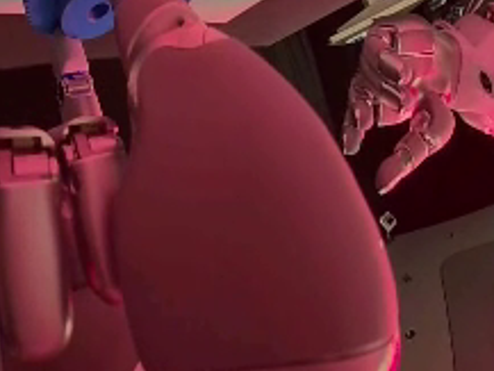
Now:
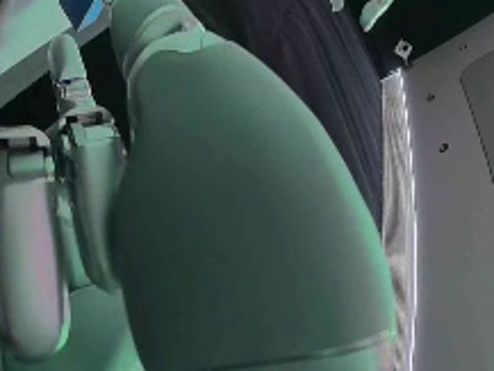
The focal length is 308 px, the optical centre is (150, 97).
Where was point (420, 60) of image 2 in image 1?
[402, 237]
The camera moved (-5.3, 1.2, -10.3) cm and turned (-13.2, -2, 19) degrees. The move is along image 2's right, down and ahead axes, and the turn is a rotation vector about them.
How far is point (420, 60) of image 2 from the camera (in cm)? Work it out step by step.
Same point in image 1: (402, 237)
Lens distortion: too large to triangulate
Depth by eye ≈ 246.8 cm
